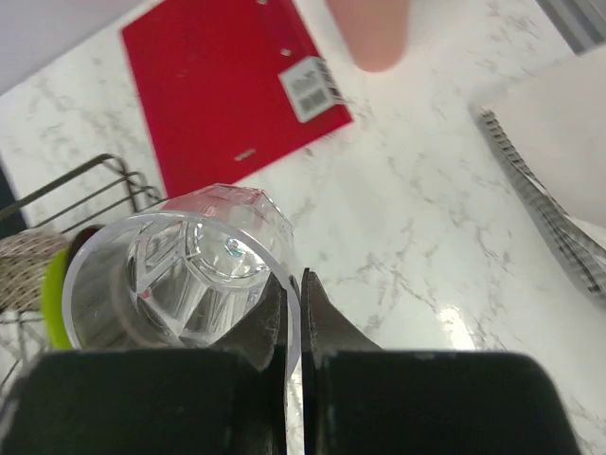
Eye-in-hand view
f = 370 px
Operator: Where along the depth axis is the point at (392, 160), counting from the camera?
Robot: ~0.389 m
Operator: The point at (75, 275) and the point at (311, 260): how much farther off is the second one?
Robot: ~0.263 m
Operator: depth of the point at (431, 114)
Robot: ~0.386 m
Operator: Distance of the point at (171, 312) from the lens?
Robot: ~0.176 m
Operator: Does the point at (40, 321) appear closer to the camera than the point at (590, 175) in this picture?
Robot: no
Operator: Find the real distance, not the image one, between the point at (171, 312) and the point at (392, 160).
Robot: ~0.288 m
